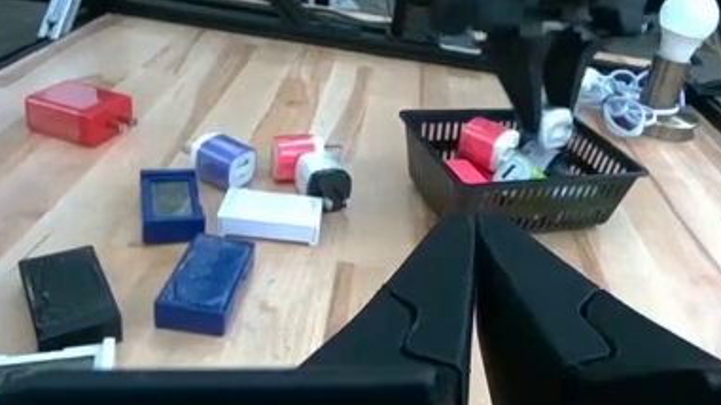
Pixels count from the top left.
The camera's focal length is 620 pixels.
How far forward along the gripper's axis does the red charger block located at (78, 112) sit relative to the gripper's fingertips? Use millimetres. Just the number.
322
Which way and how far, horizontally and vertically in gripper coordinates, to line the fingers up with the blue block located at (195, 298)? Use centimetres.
12.6 to the left, 12.2 down
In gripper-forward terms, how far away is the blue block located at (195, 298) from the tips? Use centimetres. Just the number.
16.3
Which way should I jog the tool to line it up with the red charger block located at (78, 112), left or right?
left
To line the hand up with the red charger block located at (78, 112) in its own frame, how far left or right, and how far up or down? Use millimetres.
261 to the left, 76 down
